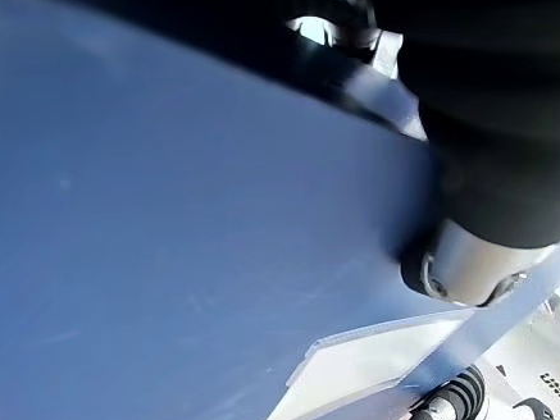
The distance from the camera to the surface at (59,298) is 7.9 centimetres.
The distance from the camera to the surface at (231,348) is 12.1 centimetres.
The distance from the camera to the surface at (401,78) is 7.7 centimetres.
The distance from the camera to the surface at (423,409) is 30.1 centimetres.
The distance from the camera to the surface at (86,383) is 9.7 centimetres.
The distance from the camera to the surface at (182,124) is 6.3 centimetres.
